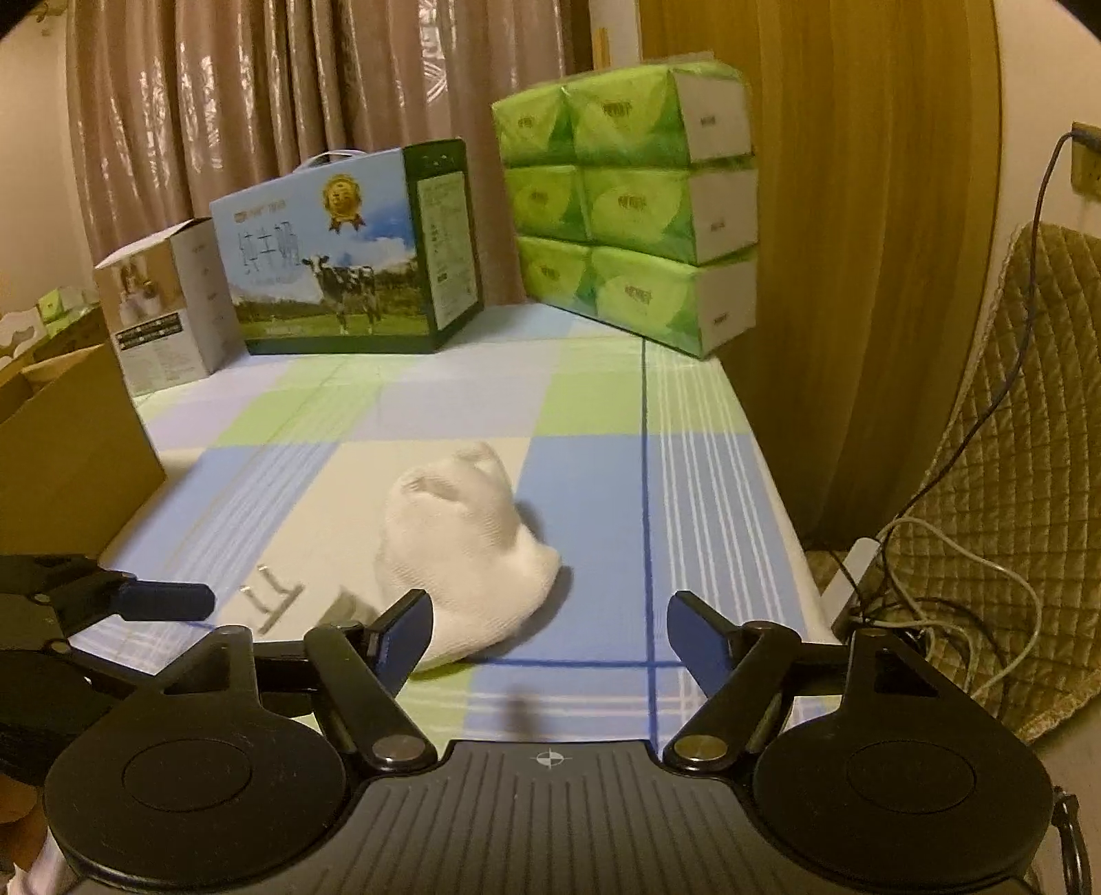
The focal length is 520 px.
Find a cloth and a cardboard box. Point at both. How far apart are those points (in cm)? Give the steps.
Cloth: at (456, 539), depth ≈ 22.4 cm
Cardboard box: at (166, 306), depth ≈ 45.1 cm
Offset in the image plane ≈ 46.1 cm
Depth offset = 45.1 - 22.4 = 22.7 cm
Distance = sqrt(offset in the image plane^2 + depth offset^2) = sqrt(46.1^2 + 22.7^2) = 51.4 cm
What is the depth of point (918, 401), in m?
0.62
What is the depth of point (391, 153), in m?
0.36
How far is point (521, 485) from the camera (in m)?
0.31
